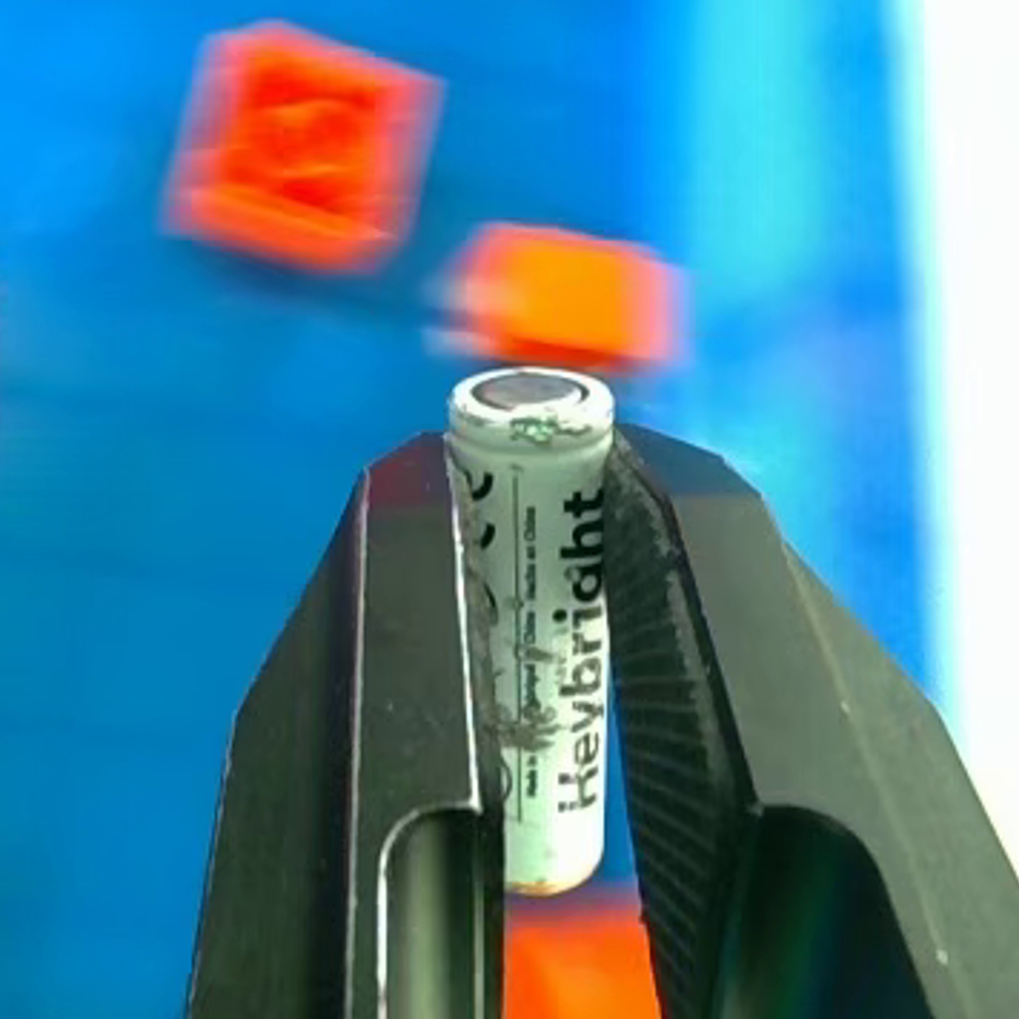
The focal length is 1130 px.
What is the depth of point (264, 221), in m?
0.19
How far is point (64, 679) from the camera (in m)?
0.17
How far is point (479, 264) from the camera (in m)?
0.20
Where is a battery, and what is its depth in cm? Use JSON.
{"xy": [545, 639], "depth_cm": 10.0}
